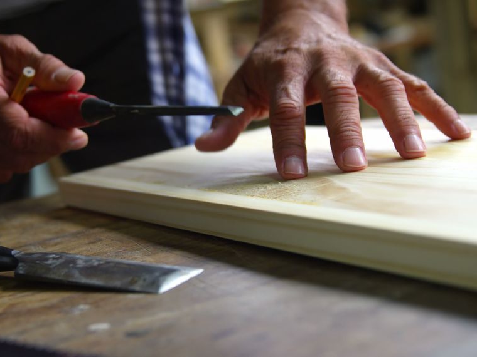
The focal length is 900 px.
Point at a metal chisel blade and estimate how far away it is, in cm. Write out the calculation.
Location: (101, 272)
Opposite edges: (17, 265), (200, 272)
Apparent size = √((200 - 17)² + (272 - 265)²) = 183 px
True size ≈ 12.1 cm
Depth = focal length × true size / apparent size = 900 × 12.1 / 183 = 59.5 cm
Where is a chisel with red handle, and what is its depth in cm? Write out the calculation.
Location: (100, 109)
Opposite edges: (21, 103), (241, 111)
Apparent size = √((241 - 21)² + (111 - 103)²) = 220 px
True size ≈ 19.0 cm
Depth = focal length × true size / apparent size = 900 × 19.0 / 220 = 77.7 cm
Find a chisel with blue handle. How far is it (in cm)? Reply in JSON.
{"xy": [0, 258], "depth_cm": 62.9}
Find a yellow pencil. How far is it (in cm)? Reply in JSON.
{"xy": [14, 98], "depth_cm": 79.7}
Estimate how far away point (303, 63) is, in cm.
77.9
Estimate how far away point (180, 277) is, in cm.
58.5
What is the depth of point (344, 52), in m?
0.78
